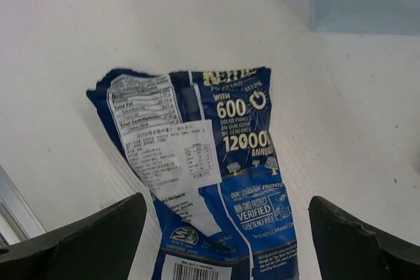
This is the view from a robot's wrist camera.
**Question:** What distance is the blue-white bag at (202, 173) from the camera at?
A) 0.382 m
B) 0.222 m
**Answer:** B

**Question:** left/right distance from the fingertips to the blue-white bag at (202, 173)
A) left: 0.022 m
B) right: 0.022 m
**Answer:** A

